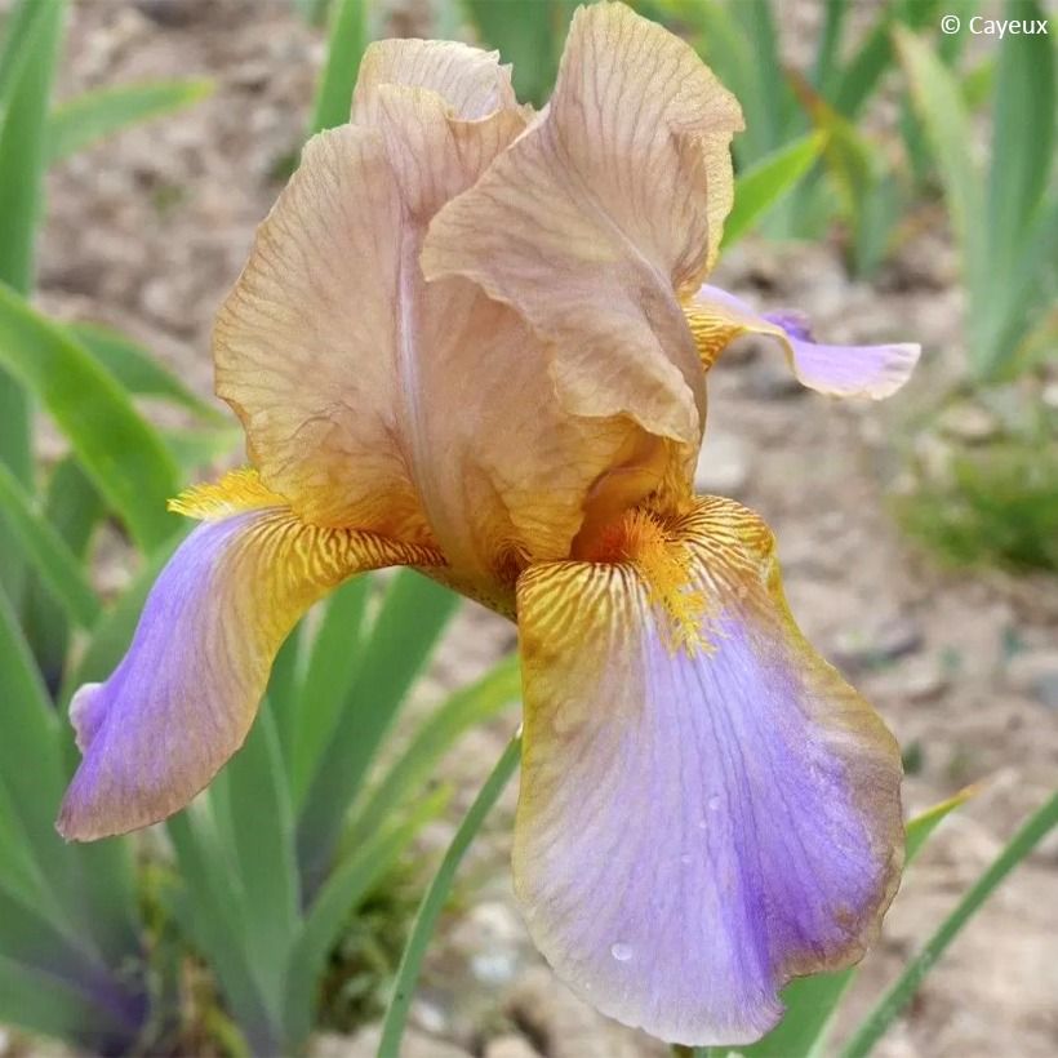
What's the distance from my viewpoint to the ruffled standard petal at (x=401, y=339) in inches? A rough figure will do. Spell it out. twelve inches
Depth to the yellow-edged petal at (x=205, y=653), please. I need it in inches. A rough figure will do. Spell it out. twelve inches
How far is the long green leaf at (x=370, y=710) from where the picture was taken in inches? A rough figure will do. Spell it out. sixteen inches
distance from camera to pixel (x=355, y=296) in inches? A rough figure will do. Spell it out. twelve inches
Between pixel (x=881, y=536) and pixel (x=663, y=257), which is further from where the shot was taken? pixel (x=881, y=536)
